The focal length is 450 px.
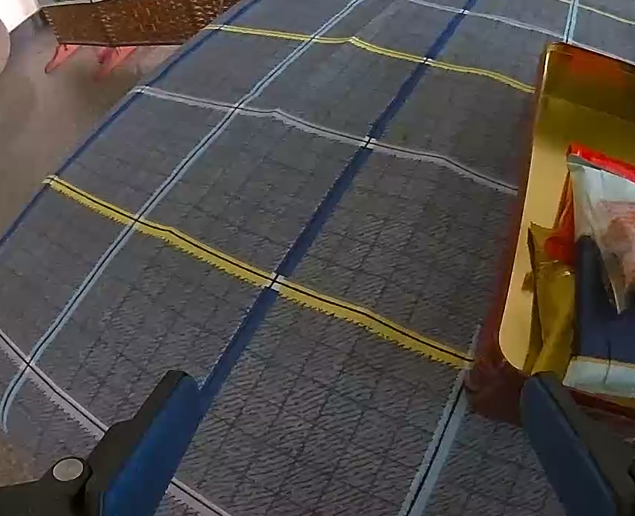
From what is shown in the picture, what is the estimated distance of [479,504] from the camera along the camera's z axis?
5.87 inches

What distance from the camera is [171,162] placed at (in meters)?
0.28

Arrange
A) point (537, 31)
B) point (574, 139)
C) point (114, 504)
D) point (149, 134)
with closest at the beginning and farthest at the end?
point (114, 504)
point (574, 139)
point (149, 134)
point (537, 31)

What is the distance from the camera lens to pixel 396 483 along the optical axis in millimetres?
159

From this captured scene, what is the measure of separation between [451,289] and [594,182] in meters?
0.09

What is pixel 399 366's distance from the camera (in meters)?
0.19

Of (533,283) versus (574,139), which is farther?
(574,139)

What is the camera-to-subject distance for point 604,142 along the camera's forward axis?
0.804 ft

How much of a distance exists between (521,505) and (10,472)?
24.5 centimetres

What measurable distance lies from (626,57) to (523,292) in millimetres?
294

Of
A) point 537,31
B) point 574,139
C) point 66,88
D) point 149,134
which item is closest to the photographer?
point 574,139

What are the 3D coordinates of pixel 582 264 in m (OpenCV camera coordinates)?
(0.109, 0.003, 0.161)

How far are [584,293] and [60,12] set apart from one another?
6.977 feet

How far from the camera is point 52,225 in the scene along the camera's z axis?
0.26 meters

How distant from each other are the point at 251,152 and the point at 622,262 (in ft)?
0.71

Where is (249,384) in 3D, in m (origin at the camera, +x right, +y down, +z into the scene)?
(-0.031, 0.056, 0.190)

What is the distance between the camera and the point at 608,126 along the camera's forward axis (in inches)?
9.90

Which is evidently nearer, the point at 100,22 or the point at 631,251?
the point at 631,251

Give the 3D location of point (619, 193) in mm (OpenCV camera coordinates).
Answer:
(140, -30, 171)

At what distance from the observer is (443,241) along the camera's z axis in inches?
8.60

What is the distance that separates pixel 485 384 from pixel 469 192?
0.392 ft

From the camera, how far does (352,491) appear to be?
16.0 centimetres

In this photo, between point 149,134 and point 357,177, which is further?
point 149,134
